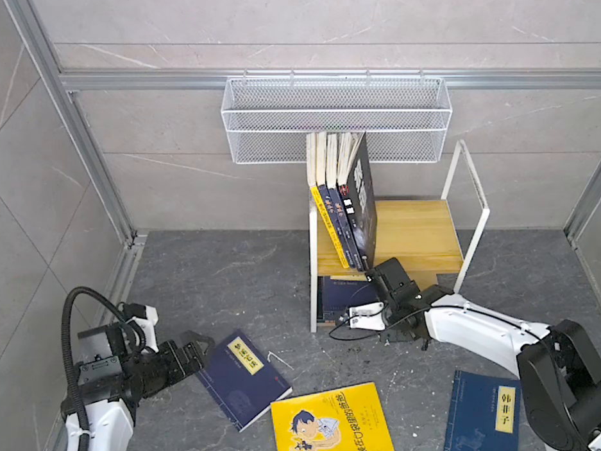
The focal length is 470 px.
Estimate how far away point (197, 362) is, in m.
0.75
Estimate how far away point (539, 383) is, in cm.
51.9
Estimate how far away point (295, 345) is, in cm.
101.6
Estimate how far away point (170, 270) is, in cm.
115.8
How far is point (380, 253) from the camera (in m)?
0.90
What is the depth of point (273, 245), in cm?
120.4
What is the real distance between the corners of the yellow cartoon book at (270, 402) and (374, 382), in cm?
20.7
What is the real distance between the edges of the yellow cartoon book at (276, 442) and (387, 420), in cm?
21.4
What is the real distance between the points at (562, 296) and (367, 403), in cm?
55.7
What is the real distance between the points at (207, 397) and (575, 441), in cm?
66.0
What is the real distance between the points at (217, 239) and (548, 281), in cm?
83.6
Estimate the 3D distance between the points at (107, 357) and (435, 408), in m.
0.61
